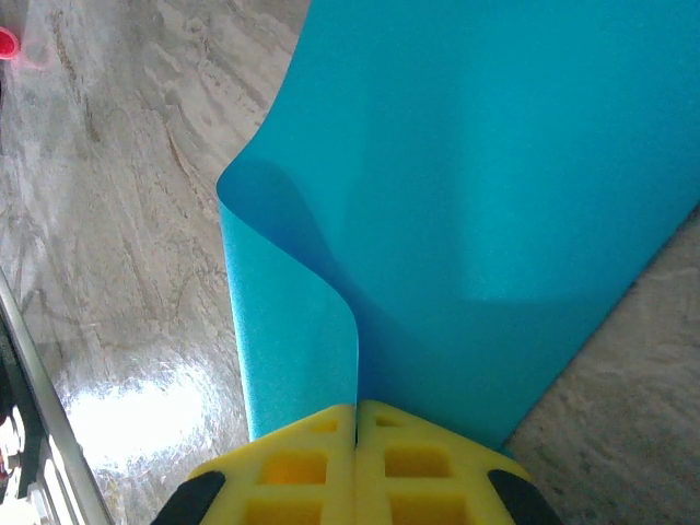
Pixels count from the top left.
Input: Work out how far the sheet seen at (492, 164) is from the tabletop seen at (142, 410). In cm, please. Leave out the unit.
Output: 17.5
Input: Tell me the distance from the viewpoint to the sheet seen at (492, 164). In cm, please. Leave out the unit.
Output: 7.6
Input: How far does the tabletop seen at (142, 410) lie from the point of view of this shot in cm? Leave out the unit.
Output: 18.1
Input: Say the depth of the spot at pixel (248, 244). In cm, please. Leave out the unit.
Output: 12.5
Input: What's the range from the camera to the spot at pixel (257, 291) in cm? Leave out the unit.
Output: 12.2
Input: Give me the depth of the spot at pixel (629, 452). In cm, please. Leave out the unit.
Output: 6.3
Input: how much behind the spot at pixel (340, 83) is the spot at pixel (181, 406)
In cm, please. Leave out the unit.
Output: 5.7
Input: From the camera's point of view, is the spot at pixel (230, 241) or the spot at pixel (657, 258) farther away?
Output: spot at pixel (230, 241)
